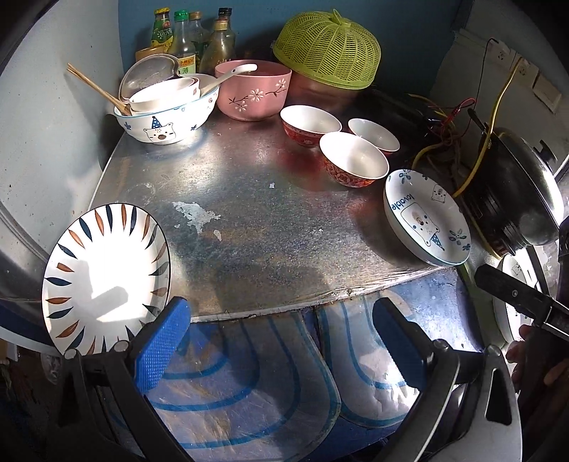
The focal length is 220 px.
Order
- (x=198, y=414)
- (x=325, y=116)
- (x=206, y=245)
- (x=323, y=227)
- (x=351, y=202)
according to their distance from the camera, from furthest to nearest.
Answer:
(x=325, y=116), (x=351, y=202), (x=323, y=227), (x=206, y=245), (x=198, y=414)

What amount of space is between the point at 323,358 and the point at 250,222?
18.0 cm

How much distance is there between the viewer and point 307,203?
299mm

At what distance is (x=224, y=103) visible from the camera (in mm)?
354

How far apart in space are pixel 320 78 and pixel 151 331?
47.0 cm

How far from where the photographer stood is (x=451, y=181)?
1.299 ft

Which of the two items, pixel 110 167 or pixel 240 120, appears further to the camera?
pixel 240 120

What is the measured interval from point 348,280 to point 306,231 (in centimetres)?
8.1

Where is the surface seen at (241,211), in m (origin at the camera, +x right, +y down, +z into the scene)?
(-0.055, -0.032, 0.276)

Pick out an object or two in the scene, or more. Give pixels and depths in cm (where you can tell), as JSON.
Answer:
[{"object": "pink bowl", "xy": [253, 92], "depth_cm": 32.7}, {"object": "cooker", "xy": [516, 199]}, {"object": "green mesh cover", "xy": [327, 50]}, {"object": "bear bowl", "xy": [167, 117], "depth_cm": 25.0}]

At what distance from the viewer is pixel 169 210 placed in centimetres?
26.1

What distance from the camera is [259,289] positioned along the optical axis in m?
0.227

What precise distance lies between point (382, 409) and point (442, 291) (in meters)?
0.198

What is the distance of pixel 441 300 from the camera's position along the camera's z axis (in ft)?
0.839

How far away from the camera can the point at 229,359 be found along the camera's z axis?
0.613ft

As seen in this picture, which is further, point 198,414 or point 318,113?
point 318,113

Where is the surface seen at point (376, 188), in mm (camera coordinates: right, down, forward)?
(158, -83, 344)

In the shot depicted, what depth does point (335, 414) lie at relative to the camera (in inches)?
6.46
